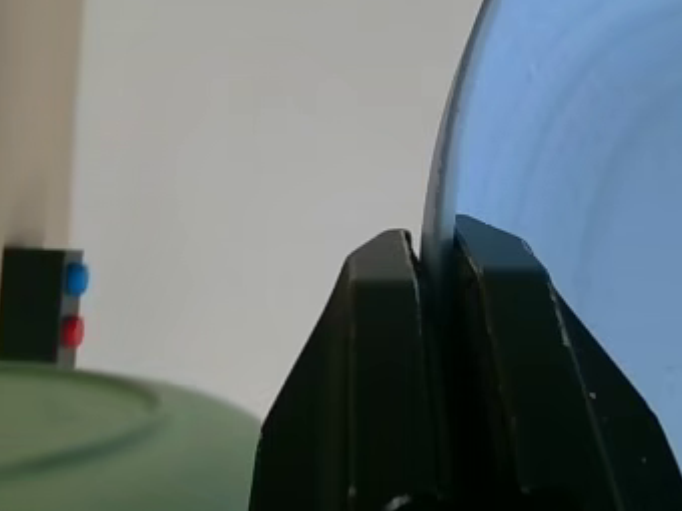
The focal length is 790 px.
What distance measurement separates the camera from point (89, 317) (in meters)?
0.592

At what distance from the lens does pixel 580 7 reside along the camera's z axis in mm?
122

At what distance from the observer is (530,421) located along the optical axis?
0.065 m

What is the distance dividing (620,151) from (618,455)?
0.078 meters

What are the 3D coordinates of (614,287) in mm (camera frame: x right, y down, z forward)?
(44, 5, 127)

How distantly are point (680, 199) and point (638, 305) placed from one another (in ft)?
0.070

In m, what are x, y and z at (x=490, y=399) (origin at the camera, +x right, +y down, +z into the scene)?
(0.013, 0.012, 0.068)

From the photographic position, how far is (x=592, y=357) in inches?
2.87

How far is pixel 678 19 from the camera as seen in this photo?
0.140 meters

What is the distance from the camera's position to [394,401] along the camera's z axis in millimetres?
67

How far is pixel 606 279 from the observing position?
4.99 inches

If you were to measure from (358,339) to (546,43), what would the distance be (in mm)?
67

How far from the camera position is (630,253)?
0.129 meters

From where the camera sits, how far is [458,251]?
8.5 cm

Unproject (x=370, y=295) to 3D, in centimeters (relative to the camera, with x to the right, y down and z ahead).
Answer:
(0.3, 0.4, 7.7)
